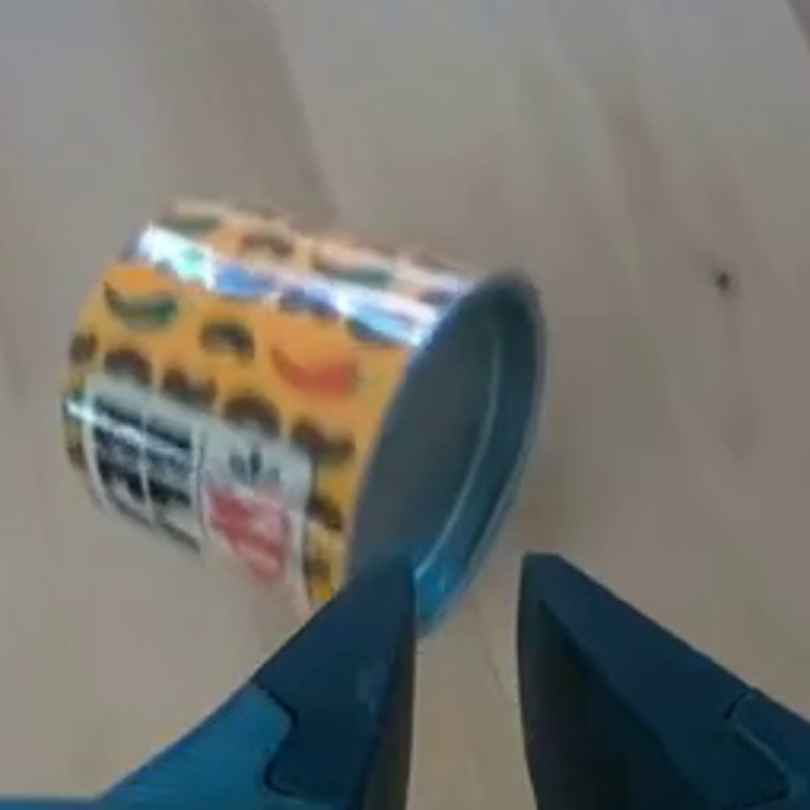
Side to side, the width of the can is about 5 cm.
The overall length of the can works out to 8 cm.
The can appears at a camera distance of 15 cm.
